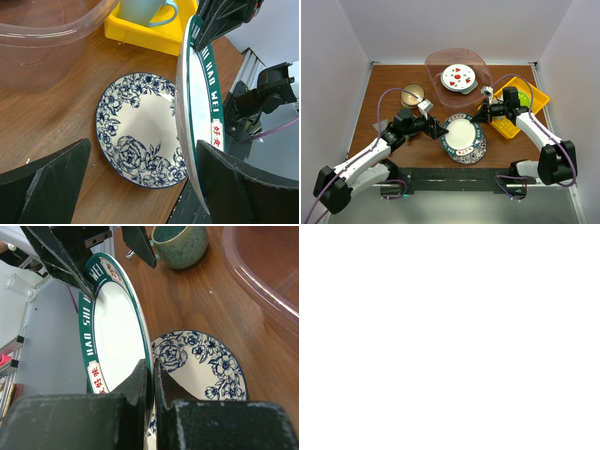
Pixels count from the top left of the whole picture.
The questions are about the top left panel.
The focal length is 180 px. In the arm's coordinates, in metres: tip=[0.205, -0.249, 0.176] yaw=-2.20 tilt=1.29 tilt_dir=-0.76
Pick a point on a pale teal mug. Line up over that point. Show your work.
Pale teal mug: at (140, 9)
Going straight down, the gripper lands at: (100, 167)
Offset right in the image ≈ 0.029 m
Offset up in the image ≈ 0.293 m
Image right, in the arm's axes = (cos(yaw), sin(yaw)) = (cos(-2.20), sin(-2.20)) = (-0.589, -0.808)
Image up, in the arm's axes = (-sin(yaw), cos(yaw)) = (0.808, -0.589)
Move = offset right * image right + offset up * image up = 0.029 * (-0.589, -0.808) + 0.293 * (0.808, -0.589) = (0.220, -0.196) m
Goal = tip + move = (0.205, -0.249) + (0.220, -0.196) = (0.425, -0.445) m
Length of the move = sqrt(0.220^2 + (-0.196)^2) = 0.295 m
Already lined up (within 0.02 m)? 0.295 >= 0.02, so no
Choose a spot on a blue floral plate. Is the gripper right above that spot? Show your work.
Blue floral plate: at (137, 128)
Going straight down, the gripper lands at: (100, 167)
Offset right in the image ≈ 0.057 m
Offset up in the image ≈ 0.071 m
Image right, in the arm's axes = (cos(yaw), sin(yaw)) = (cos(-2.20), sin(-2.20)) = (-0.589, -0.808)
Image up, in the arm's axes = (-sin(yaw), cos(yaw)) = (0.808, -0.589)
Move = offset right * image right + offset up * image up = 0.057 * (-0.589, -0.808) + 0.071 * (0.808, -0.589) = (0.024, -0.088) m
Goal = tip + move = (0.205, -0.249) + (0.024, -0.088) = (0.229, -0.337) m
Length of the move = sqrt(0.024^2 + (-0.088)^2) = 0.091 m
Lined up (within 0.02 m)? 0.091 >= 0.02, so no
